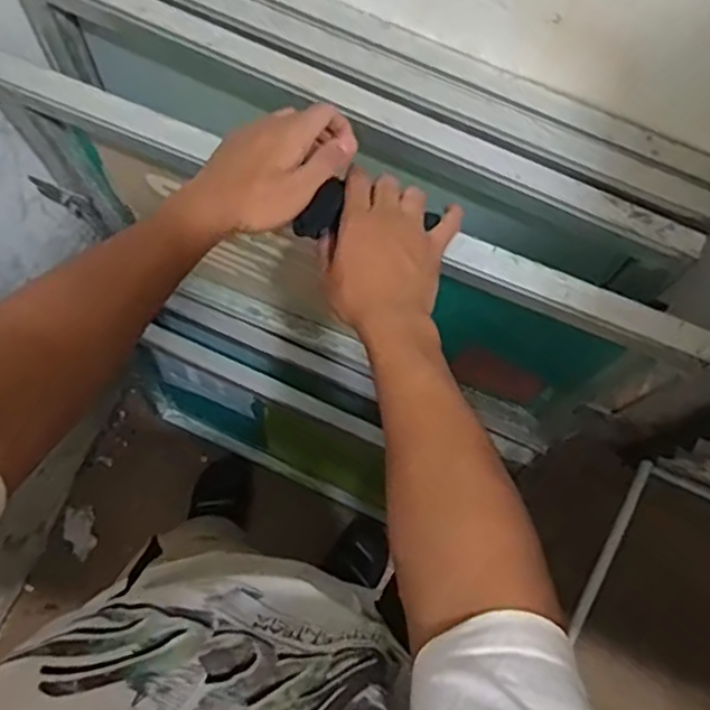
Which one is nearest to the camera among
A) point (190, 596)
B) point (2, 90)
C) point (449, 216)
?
point (190, 596)

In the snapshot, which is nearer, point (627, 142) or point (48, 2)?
point (627, 142)

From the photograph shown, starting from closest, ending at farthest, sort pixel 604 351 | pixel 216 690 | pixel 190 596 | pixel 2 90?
pixel 216 690, pixel 190 596, pixel 2 90, pixel 604 351

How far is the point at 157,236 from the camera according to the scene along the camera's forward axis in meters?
0.474

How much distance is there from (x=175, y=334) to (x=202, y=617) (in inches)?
27.40

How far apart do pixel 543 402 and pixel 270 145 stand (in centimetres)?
59.1

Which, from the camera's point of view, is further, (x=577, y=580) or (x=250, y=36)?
(x=577, y=580)

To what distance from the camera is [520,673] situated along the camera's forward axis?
31.6cm

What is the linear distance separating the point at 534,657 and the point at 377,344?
227 mm

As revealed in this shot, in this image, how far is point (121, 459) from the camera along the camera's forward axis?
1447 millimetres

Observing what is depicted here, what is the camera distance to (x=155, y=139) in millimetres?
643

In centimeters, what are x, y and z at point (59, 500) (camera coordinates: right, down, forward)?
(-57.0, 28.0, 139.1)

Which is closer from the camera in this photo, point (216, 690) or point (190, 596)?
point (216, 690)

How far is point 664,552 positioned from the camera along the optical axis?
55.78 inches

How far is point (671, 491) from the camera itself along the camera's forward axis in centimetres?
142.4

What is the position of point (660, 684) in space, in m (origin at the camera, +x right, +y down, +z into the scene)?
(0.592, 0.640, 1.378)

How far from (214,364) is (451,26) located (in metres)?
0.661

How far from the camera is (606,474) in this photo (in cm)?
142.4

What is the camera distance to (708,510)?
1.407 m

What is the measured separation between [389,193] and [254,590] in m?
0.321

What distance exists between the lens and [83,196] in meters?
0.811

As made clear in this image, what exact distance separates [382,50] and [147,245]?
31.1 cm

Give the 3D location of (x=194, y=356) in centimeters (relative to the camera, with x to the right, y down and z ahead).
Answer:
(-25.0, 0.3, 111.9)
